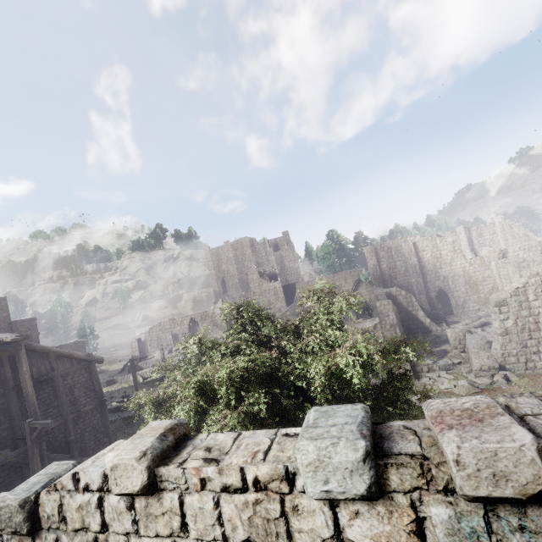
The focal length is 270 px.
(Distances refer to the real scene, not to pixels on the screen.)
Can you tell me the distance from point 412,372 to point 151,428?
20807 millimetres

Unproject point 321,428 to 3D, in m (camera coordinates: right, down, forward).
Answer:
(0.48, 1.48, 2.56)

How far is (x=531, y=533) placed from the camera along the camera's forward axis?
1.89m

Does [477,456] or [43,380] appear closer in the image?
[477,456]

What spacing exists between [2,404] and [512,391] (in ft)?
94.5

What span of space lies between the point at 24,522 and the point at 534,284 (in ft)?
80.7

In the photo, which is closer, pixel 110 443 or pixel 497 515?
pixel 497 515

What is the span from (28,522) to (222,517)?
2.86 meters

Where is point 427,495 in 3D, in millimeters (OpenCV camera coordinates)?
(1211, 1742, 2100)

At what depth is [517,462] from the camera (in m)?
1.84

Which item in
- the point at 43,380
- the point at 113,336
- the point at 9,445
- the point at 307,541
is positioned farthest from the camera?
the point at 113,336

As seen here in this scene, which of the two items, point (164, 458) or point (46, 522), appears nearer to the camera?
point (164, 458)

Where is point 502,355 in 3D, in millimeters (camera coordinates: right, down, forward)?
(15411, 5607, 18031)

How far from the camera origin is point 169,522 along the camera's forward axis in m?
2.86

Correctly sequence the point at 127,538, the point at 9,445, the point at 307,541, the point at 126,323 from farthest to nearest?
1. the point at 126,323
2. the point at 9,445
3. the point at 127,538
4. the point at 307,541

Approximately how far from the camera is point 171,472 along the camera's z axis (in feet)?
9.39

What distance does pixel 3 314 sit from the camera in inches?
1096

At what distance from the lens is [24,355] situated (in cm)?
1450

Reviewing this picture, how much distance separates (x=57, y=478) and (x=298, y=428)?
367cm

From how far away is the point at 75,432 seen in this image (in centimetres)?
1753

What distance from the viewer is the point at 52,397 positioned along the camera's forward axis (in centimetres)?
1695

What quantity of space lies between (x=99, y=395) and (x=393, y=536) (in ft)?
74.8

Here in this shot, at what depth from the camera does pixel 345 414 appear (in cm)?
271
